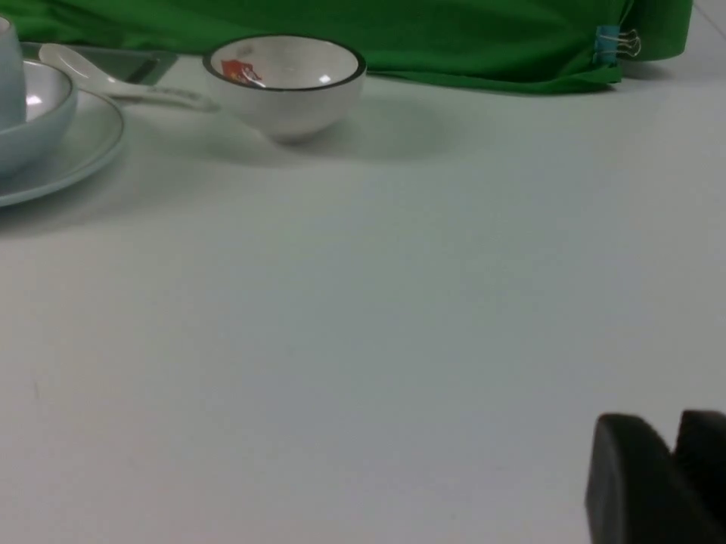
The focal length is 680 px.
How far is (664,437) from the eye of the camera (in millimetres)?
288

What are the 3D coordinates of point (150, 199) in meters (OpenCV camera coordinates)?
(-0.132, -0.045, 0.439)

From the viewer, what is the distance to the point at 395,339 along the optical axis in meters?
0.337

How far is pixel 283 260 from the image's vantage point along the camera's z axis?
390mm

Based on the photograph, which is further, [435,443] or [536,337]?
[536,337]

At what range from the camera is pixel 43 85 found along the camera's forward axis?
0.468m

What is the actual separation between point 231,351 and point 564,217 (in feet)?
0.759

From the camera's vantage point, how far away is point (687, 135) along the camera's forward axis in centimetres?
54.4

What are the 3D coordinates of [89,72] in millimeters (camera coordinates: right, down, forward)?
(-212, -155, 557)

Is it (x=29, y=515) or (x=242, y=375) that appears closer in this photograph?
(x=29, y=515)

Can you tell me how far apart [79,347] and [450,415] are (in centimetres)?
17.4

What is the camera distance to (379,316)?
353 mm

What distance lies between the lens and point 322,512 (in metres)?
0.258

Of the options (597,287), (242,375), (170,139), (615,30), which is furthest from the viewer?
(615,30)

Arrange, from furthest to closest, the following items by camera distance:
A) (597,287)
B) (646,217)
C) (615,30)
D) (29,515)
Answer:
(615,30) > (646,217) > (597,287) > (29,515)

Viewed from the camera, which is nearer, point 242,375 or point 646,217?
point 242,375

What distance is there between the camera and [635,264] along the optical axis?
395mm

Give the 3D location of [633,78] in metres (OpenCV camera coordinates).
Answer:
(0.258, -0.186, 0.645)

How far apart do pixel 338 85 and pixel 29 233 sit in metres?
0.207

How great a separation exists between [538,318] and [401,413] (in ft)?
0.328

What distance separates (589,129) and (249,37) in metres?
0.276

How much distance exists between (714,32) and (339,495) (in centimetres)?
75.3

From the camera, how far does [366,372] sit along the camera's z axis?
31.9 cm
